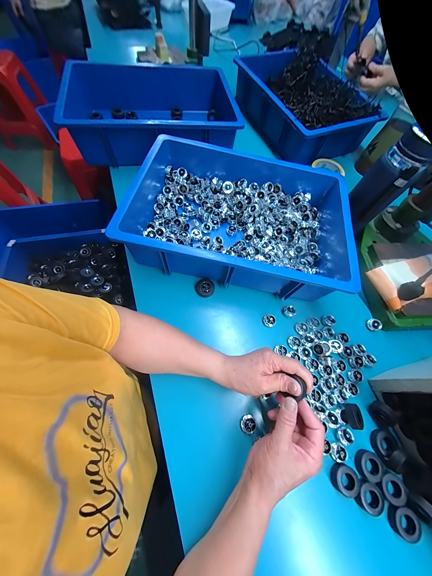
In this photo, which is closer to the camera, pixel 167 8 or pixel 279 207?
pixel 279 207

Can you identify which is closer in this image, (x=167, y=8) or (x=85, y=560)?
(x=85, y=560)

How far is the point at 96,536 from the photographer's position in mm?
171

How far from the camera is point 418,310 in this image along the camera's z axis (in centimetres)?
40.5

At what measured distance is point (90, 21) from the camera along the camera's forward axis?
1.13m

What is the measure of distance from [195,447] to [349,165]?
3.158 ft

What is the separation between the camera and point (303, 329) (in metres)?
0.40

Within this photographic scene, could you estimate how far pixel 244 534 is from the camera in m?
0.22

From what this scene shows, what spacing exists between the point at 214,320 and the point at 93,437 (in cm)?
25.2

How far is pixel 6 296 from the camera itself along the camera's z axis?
0.18 metres

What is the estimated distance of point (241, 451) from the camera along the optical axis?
0.34m

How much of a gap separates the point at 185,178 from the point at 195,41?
34.11 inches

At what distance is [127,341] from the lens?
29.7cm

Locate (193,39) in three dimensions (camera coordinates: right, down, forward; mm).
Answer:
(-97, -1092, 860)

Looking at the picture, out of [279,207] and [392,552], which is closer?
[392,552]

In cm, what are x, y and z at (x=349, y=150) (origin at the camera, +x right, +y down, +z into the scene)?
(48.6, -50.1, 71.3)

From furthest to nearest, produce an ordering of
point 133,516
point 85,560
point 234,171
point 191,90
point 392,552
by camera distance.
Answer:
point 191,90 > point 234,171 > point 392,552 > point 133,516 > point 85,560

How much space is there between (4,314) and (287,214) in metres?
0.52

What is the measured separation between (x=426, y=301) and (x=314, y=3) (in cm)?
267.9

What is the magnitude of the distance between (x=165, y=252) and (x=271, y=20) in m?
2.25

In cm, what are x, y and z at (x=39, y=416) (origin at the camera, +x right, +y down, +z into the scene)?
(-14.9, 10.9, 16.5)

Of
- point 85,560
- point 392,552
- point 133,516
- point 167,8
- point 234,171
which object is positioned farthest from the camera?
point 167,8

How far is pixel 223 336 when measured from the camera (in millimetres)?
387
